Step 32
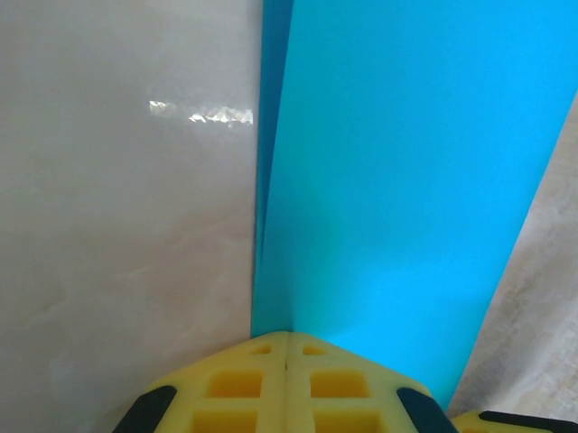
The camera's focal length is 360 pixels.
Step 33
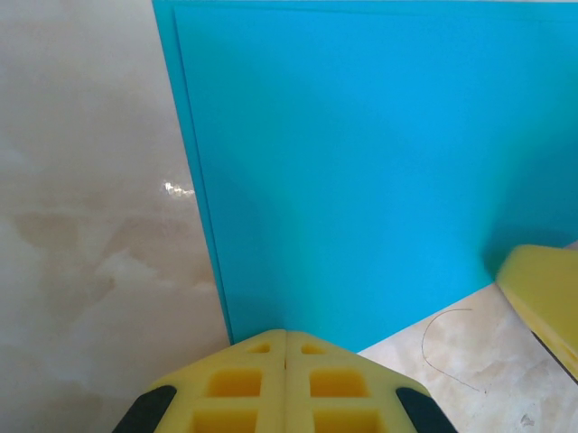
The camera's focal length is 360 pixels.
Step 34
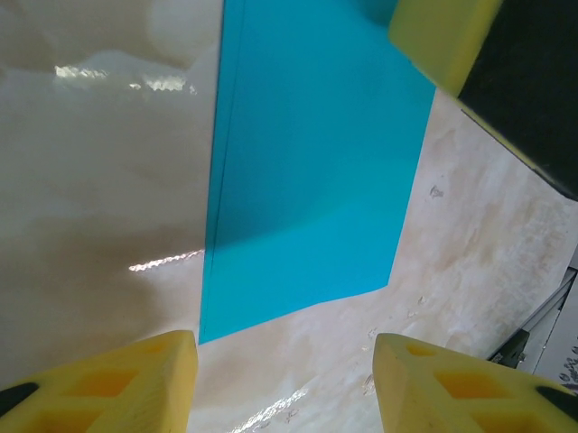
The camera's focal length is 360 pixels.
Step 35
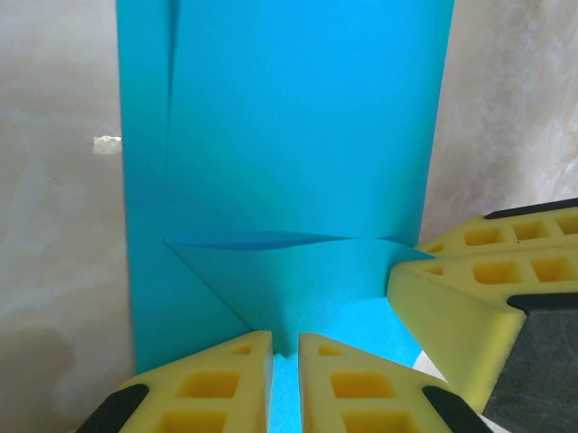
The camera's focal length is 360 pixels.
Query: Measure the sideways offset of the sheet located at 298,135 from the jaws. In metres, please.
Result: Right: 0.003 m.
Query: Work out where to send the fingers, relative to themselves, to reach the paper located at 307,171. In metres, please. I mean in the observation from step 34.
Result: Right: 0.007 m; up: 0.035 m; forward: 0.042 m.
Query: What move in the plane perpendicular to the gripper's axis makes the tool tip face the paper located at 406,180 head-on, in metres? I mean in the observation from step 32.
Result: Right: 0.029 m; up: 0.043 m.
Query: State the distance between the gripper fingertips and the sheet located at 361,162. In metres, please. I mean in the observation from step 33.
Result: Roughly 0.054 m.
